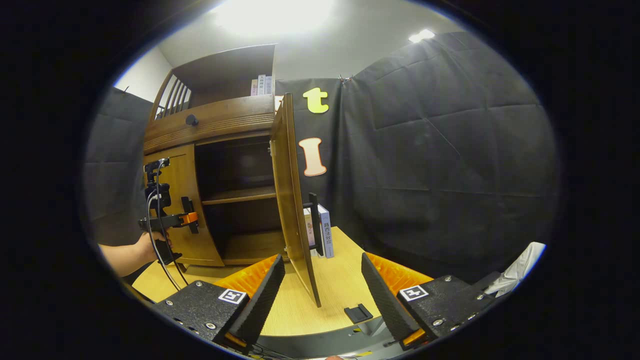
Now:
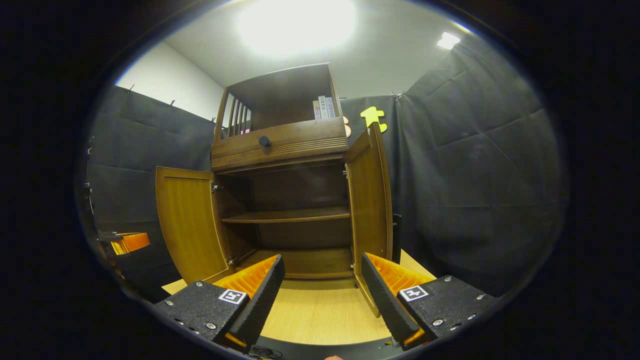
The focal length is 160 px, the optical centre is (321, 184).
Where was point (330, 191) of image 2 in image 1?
[261, 170]
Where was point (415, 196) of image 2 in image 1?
[351, 177]
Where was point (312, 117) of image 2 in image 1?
[247, 95]
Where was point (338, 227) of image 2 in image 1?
[269, 208]
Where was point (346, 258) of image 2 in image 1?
[279, 241]
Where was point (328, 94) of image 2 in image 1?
[269, 73]
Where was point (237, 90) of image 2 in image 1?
[180, 71]
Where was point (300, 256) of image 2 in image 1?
[237, 241]
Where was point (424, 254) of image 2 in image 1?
[364, 235]
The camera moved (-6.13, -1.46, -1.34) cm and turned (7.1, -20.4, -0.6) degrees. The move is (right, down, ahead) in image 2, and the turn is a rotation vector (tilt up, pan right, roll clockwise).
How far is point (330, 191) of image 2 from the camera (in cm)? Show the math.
Match in image 1: (261, 170)
Lens distortion: small
Without the rotation = (261, 170) rotated by (-7.1, 20.4, 0.6) degrees = (321, 190)
Shift in x = 321 - 330 = -9 px, too small to triangulate
Estimated depth ≈ 88.9 cm
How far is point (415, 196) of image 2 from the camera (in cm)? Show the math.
Match in image 1: (351, 177)
Lens distortion: too large to triangulate
Estimated depth ≈ 92.4 cm
